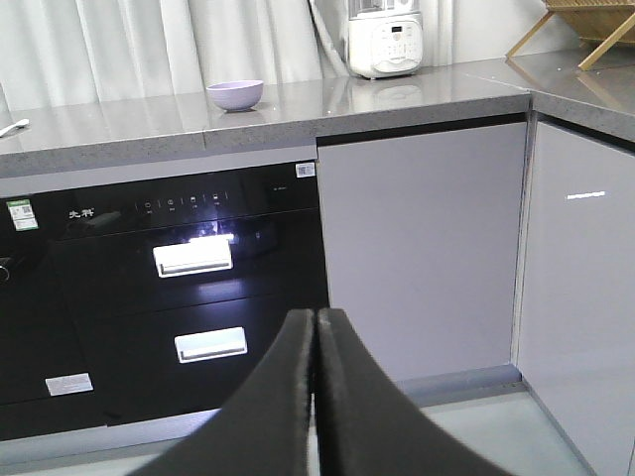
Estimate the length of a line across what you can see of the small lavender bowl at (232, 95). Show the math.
Actual size ≈ 11.2 cm
Edge pixels: (211, 95), (261, 95)
Apparent size = 261 - 211 = 50 px
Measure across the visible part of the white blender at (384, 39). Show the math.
Actual size ≈ 21.5 cm
Edge pixels: (348, 39), (422, 39)
Apparent size = 422 - 348 = 74 px
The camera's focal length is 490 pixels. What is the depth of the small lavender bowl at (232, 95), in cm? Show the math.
Depth = focal length × actual size / apparent size = 490 × 11.2 / 50 = 109.8 cm
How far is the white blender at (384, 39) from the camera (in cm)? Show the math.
Depth = focal length × actual size / apparent size = 490 × 21.5 / 74 = 142.4 cm
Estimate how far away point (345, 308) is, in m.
1.209
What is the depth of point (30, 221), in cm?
103.6
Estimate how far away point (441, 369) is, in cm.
132.1
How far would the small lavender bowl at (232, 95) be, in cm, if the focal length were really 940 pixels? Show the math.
Depth = focal length × actual size / apparent size = 940 × 11.2 / 50 = 210.6 cm
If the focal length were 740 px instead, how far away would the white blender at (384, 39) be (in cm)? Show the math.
Depth = focal length × actual size / apparent size = 740 × 21.5 / 74 = 215.0 cm
